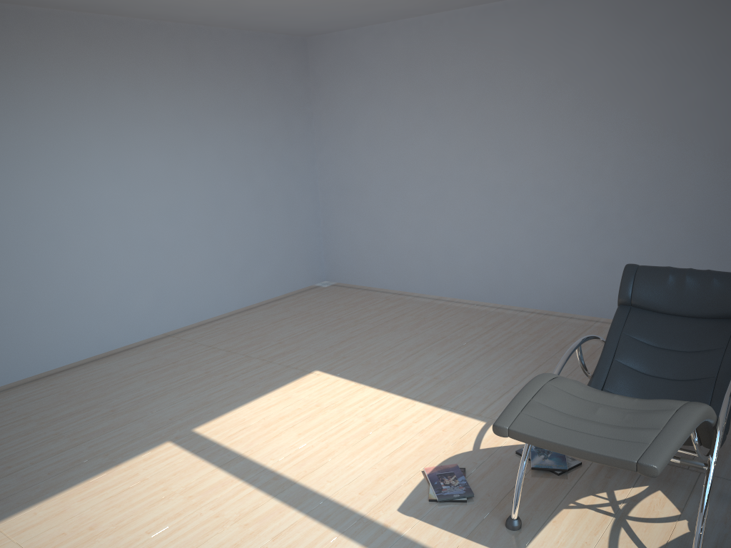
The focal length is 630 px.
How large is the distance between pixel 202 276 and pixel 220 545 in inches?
151

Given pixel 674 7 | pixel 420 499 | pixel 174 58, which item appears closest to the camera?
pixel 420 499

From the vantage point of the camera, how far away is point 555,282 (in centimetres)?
606

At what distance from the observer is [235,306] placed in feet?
22.4

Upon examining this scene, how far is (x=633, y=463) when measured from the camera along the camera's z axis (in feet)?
7.17

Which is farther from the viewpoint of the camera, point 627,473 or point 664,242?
point 664,242

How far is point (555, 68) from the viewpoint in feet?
18.5

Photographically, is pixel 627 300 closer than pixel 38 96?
Yes

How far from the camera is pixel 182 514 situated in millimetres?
3217

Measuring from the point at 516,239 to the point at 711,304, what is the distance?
9.01ft

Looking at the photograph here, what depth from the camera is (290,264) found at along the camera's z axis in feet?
24.4

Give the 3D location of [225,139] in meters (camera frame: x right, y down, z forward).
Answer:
(-1.44, -1.38, 6.51)

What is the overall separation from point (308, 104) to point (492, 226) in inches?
106

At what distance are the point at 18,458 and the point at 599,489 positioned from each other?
3399mm

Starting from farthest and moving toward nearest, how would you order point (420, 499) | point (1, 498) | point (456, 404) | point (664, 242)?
point (664, 242), point (456, 404), point (1, 498), point (420, 499)

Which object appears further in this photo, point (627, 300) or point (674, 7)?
point (674, 7)

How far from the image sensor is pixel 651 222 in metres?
5.41

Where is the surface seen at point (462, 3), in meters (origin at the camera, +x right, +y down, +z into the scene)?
(0.89, -2.48, 5.80)

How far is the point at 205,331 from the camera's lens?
20.6ft

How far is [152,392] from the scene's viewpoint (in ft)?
15.8

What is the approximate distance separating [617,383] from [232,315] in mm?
4377

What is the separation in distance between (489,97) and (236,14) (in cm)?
247

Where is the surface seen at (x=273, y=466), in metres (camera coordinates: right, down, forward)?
(-0.53, 1.11, 3.64)
